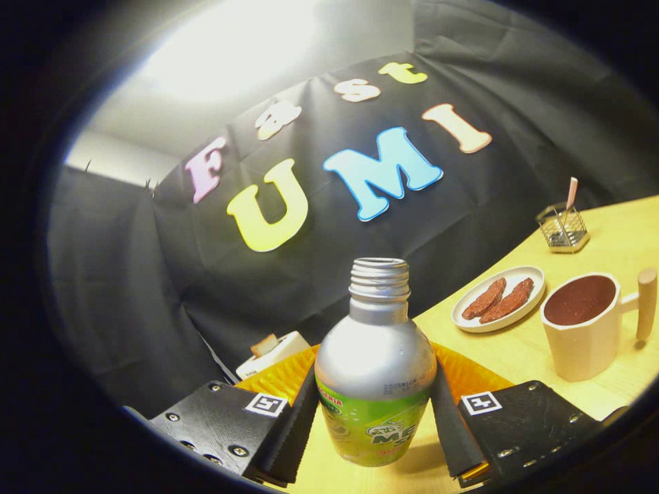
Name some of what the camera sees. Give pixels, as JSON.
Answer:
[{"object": "table", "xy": [644, 233]}]

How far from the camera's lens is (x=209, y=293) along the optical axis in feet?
2.56

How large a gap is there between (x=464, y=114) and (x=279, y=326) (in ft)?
3.78

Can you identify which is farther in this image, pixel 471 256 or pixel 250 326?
pixel 250 326

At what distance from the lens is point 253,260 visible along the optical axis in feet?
2.42

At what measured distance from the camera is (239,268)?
29.49 inches

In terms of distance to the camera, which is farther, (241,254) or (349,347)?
(241,254)

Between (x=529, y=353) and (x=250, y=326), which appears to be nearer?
(x=529, y=353)

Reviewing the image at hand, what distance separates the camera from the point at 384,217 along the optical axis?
64.9cm

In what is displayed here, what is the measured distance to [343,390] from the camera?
82mm

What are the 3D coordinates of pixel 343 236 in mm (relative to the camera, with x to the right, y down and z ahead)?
(41, -37, 672)

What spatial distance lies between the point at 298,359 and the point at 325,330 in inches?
23.07

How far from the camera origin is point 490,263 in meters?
0.55

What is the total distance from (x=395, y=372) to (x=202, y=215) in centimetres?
98.1

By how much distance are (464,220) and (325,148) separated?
547 mm

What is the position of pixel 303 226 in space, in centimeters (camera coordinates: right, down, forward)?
(-8.3, -7.5, 70.7)

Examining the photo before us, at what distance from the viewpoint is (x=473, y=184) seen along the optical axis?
0.59m

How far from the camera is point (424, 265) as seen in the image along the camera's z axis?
1.979 ft
